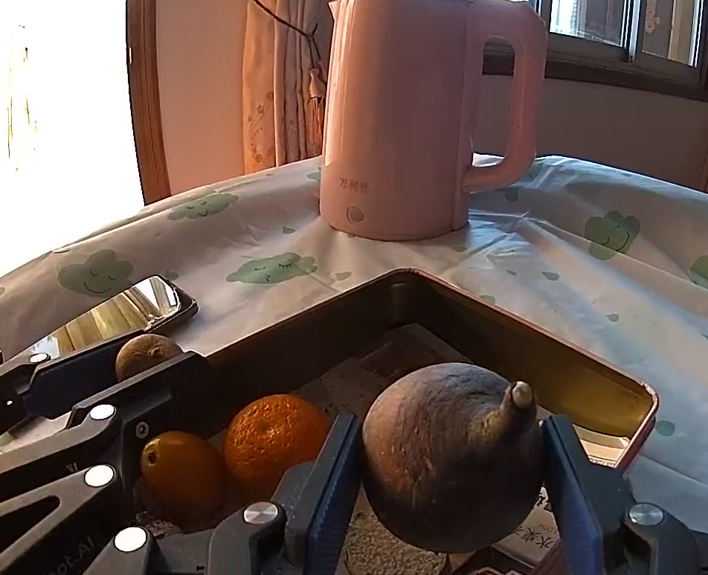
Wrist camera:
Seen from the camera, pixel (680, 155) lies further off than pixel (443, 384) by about 147.3 cm.
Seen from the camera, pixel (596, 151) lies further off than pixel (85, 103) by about 55.5 cm.
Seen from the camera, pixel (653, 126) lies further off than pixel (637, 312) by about 119.0 cm.
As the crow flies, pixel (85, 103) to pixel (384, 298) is 96.9 cm.
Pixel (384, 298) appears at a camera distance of 24.2 cm.
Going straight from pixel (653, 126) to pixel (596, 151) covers 37.0 cm.
